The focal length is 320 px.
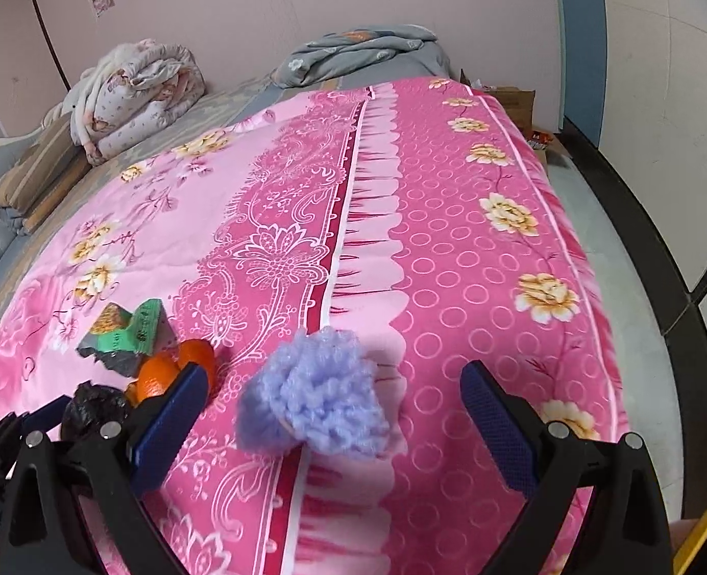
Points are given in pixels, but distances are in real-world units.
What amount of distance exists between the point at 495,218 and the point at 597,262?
36.29 inches

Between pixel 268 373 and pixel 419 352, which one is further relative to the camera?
pixel 419 352

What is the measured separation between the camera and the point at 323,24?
1.02 metres

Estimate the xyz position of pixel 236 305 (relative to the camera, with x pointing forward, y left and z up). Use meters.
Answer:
(0.209, 0.082, -0.013)

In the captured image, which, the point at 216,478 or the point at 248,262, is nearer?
the point at 216,478

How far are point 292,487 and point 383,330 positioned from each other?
9.8 centimetres

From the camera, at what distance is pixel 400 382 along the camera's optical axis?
15.6 cm

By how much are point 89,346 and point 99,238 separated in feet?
1.08

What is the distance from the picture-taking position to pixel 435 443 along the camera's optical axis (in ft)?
0.43

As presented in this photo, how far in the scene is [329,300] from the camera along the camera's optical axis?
0.643 ft

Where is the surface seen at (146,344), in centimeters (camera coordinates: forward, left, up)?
(17.4, 13.7, -4.0)

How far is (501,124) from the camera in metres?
0.33

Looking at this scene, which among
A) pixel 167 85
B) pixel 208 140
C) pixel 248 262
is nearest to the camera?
pixel 248 262

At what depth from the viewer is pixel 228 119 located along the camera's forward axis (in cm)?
77.8

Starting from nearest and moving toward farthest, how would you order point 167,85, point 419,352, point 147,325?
point 419,352 < point 147,325 < point 167,85

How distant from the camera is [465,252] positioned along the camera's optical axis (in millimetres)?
201

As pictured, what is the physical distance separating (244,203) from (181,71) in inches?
54.72

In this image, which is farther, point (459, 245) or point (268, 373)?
point (459, 245)

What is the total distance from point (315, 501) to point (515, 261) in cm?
18.4

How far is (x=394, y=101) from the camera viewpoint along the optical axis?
399mm

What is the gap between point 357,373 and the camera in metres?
0.12

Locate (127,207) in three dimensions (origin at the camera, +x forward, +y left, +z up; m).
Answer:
(0.410, 0.375, 0.131)

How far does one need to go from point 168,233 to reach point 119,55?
4.433 feet
